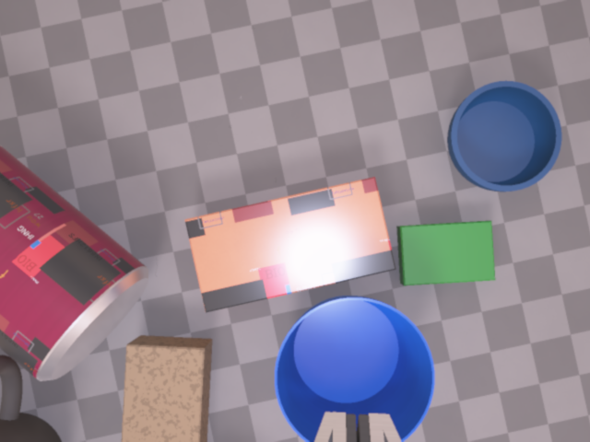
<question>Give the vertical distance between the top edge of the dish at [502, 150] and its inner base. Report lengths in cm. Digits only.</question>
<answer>1.9</answer>
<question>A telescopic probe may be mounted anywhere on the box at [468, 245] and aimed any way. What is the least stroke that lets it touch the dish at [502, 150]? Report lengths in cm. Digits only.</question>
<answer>1.7</answer>
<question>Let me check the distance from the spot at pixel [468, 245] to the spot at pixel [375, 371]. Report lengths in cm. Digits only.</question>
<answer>9.1</answer>
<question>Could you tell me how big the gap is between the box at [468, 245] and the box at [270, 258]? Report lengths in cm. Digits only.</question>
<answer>0.6</answer>
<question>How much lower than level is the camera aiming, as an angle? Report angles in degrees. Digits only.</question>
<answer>88</answer>
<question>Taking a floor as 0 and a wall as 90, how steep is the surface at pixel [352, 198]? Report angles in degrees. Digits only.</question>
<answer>0</answer>
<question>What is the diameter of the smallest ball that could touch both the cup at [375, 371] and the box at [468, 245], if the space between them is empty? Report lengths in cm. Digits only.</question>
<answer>1.7</answer>
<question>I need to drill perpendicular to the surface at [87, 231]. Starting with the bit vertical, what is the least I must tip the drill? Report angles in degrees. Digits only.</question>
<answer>75</answer>
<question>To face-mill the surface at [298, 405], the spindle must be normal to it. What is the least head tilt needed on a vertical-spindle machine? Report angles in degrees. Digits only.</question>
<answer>83</answer>
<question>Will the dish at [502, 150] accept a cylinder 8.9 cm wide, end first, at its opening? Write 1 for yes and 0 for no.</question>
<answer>0</answer>
